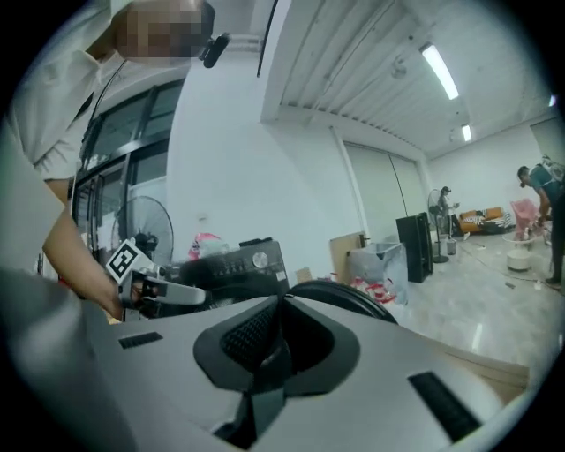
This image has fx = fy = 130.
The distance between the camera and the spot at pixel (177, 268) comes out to 47 cm.
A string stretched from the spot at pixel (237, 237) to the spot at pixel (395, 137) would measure 406 cm.
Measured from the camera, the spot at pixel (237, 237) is 131 cm away.
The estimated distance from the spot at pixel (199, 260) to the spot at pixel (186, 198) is 107 cm.
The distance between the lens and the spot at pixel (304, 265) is 147 cm.
